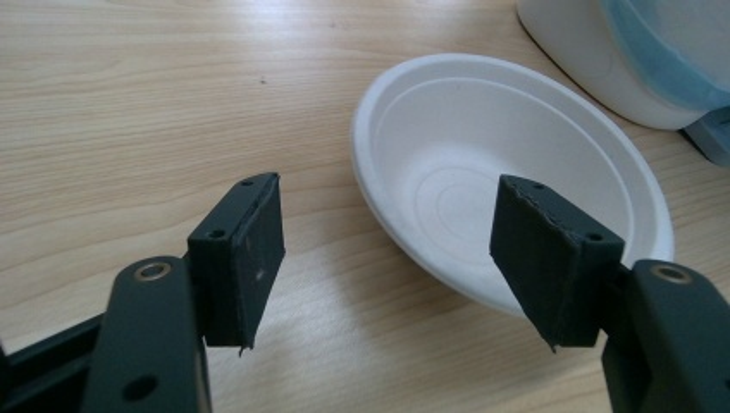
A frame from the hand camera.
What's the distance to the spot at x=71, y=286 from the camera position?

roughly 5 in

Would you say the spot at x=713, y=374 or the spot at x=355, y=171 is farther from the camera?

the spot at x=355, y=171

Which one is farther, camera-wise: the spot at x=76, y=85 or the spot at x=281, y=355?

the spot at x=76, y=85

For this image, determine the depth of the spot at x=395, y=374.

roughly 6 in

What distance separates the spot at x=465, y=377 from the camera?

roughly 6 in

